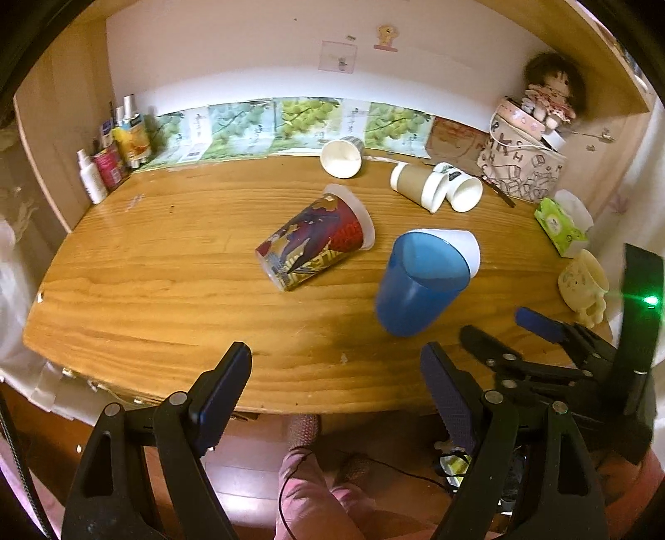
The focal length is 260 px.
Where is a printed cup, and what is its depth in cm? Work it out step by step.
Location: (316, 245)
Endpoints: (260, 263), (365, 208)
Apparent size = √((365 - 260)² + (263 - 208)²) = 119 px
Physical size ≈ 12.1 cm
Distance from the camera = focal length · physical size / apparent size = 260 · 12.1 / 119 = 26.4 cm
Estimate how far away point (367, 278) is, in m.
0.305
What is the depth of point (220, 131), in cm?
48.5
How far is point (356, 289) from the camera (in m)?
0.294
